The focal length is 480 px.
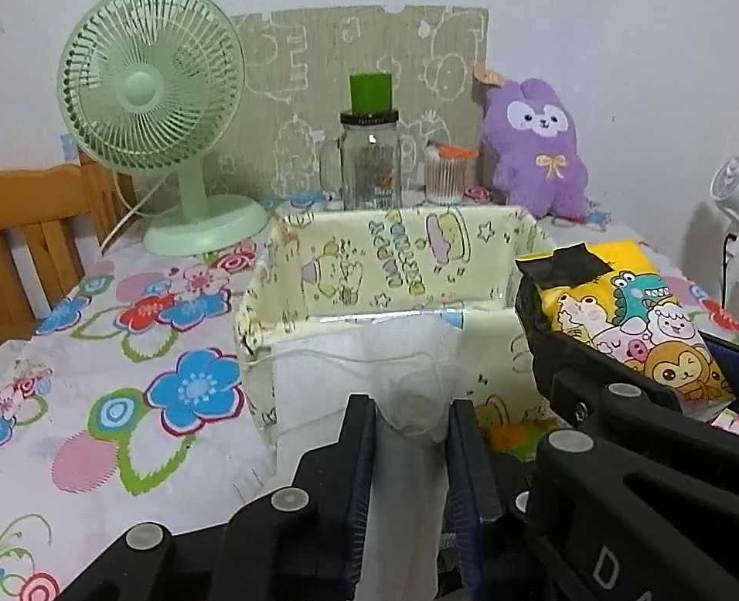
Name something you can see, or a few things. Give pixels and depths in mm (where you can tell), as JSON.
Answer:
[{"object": "green fan", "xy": [153, 117], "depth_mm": 427}, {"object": "patterned board", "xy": [323, 70], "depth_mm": 623}, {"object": "white soft pack", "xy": [402, 442], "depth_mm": 112}, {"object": "glass jar", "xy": [371, 162]}, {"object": "purple plush toy", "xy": [535, 148], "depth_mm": 571}, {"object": "fabric box", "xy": [385, 247], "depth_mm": 365}]

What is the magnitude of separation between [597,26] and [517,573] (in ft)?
2.565

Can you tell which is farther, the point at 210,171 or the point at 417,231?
the point at 210,171

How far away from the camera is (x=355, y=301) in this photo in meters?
0.385

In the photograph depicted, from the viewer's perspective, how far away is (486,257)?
371 mm

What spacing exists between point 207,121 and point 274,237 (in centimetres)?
22.4

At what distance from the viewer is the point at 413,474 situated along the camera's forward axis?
0.109 m

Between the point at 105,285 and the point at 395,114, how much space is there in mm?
396

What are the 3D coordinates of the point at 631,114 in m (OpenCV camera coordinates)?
(0.436, -0.312, 0.666)

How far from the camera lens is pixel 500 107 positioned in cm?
60.1

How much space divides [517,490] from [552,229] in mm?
540

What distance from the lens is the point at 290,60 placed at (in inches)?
24.12

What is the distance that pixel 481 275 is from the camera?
37.7 centimetres

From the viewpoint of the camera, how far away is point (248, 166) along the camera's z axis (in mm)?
687

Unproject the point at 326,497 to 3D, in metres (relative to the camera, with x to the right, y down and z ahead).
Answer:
(-0.008, 0.036, 0.081)

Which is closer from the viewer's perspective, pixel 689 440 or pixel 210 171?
pixel 689 440

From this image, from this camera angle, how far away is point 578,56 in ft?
2.029

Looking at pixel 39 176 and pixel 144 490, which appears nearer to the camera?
pixel 144 490
